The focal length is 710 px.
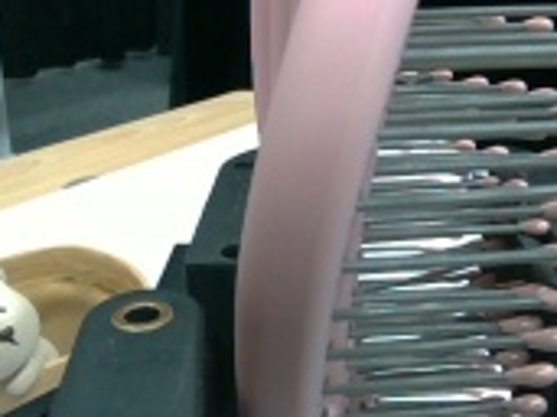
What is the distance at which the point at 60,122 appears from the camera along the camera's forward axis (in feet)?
7.031

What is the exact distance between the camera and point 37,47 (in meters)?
2.380

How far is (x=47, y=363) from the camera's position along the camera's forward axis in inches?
8.49

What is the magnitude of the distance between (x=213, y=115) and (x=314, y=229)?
1.988 ft

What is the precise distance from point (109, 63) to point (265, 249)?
8.772 feet

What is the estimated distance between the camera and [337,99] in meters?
0.064

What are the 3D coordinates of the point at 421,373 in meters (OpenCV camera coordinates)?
(0.018, 0.021, 0.087)

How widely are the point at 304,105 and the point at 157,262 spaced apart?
0.353 m

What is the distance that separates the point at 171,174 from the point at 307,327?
0.445m

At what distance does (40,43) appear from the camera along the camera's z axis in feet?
7.814

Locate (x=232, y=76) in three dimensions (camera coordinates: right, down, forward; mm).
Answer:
(-94, -286, 1568)

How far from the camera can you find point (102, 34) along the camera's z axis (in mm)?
2526

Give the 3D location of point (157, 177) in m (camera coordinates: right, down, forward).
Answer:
(-0.082, -0.021, 0.501)

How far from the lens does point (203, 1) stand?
1.496m

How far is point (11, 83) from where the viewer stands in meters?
2.371

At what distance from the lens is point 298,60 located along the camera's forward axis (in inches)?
2.55
